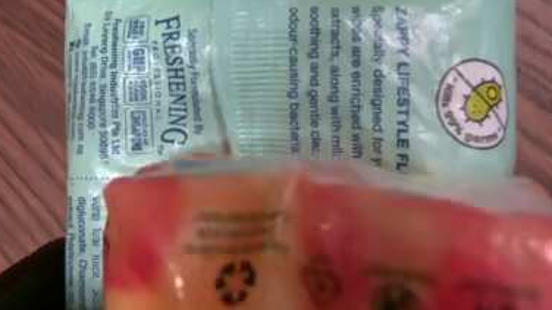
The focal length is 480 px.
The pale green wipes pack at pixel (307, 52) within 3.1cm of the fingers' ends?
no
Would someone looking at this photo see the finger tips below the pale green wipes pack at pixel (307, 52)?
yes
